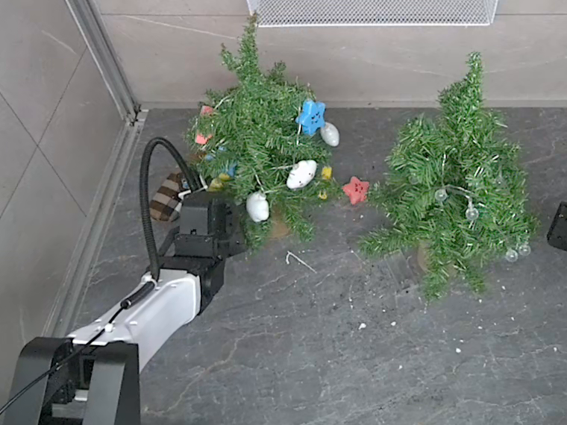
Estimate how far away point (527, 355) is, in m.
0.881
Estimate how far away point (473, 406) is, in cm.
83.1
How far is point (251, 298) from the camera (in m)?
0.945
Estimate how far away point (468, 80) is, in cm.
69.5
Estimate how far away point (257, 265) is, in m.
0.983
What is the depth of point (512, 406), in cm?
83.0
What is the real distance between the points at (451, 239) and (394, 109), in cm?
49.2
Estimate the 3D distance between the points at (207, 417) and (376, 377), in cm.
26.3
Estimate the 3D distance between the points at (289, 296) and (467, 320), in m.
0.309
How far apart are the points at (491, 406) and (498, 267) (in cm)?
24.3
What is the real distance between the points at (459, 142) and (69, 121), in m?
0.748
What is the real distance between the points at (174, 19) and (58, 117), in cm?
28.7
